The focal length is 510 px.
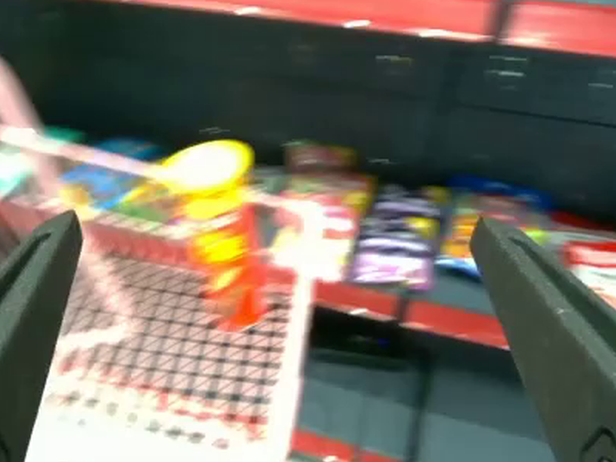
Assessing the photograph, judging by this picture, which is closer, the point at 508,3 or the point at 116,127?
the point at 508,3

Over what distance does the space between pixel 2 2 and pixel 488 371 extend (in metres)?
1.249

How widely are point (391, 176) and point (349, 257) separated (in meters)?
0.248

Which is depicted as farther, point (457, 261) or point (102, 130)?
point (102, 130)

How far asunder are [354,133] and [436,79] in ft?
0.540

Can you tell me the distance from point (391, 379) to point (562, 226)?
459 mm

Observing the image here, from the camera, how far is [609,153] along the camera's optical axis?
0.887 meters

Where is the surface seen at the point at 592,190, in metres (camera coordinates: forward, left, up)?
(0.933, -0.482, 0.067)

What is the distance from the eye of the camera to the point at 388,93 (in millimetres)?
884

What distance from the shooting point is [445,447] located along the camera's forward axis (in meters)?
1.021

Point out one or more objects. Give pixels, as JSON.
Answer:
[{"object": "cart", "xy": [107, 334]}]

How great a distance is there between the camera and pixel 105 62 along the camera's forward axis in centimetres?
94.2

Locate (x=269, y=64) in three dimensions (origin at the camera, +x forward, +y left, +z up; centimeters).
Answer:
(88.6, 7.0, 29.0)

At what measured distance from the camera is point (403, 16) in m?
0.512

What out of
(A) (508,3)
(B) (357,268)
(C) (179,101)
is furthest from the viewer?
(C) (179,101)

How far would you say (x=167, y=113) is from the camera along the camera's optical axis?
98.6 centimetres

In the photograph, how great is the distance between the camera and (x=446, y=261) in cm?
78.9

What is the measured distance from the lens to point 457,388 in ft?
3.653
